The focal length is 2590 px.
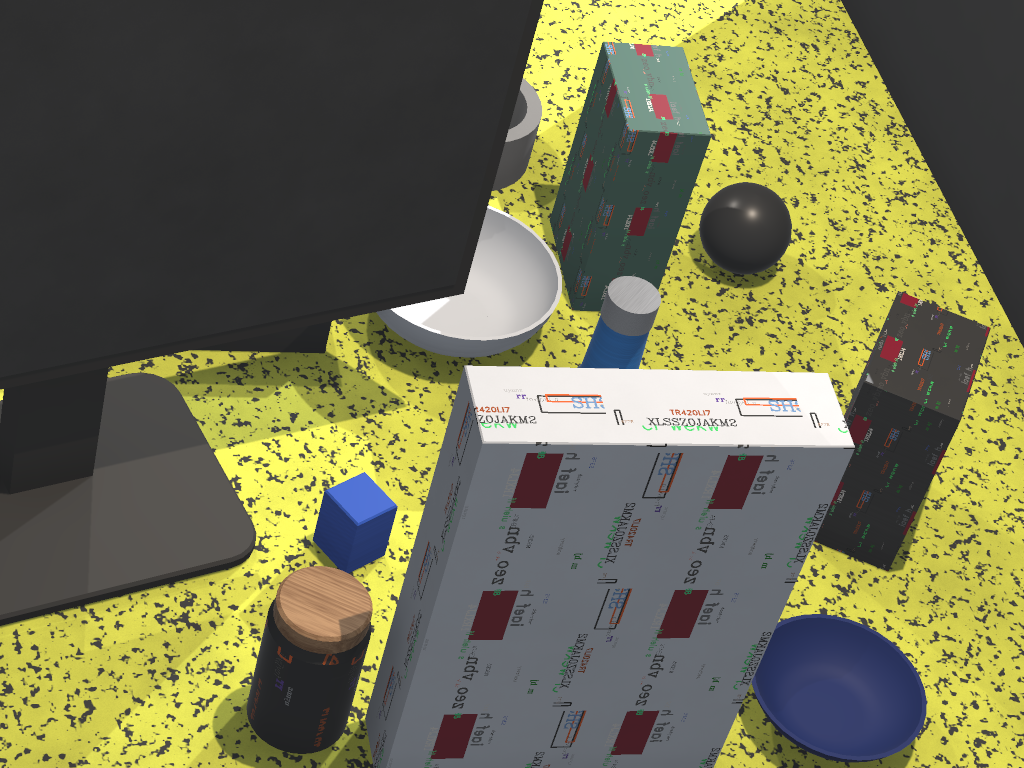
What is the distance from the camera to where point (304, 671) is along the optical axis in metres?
1.47

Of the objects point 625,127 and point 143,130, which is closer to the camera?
point 143,130

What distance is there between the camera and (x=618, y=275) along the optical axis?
6.016ft

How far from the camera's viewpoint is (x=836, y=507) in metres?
1.72

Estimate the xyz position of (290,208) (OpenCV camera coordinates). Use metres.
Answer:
(-0.130, -0.103, 1.526)

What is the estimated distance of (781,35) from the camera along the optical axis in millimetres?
2147

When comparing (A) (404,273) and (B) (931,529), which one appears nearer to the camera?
(A) (404,273)

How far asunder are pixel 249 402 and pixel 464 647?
35.2 centimetres

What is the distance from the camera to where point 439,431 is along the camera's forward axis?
173.9 centimetres

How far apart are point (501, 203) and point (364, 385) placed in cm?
23.2

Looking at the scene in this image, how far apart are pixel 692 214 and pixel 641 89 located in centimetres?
20.7

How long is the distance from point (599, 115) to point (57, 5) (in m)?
0.56

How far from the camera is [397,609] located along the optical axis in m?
1.48

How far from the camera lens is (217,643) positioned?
5.159ft

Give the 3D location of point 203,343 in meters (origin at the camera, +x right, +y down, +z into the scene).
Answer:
(-0.188, -0.025, 1.577)

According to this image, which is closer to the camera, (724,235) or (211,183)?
(211,183)

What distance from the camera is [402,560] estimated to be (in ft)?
5.42
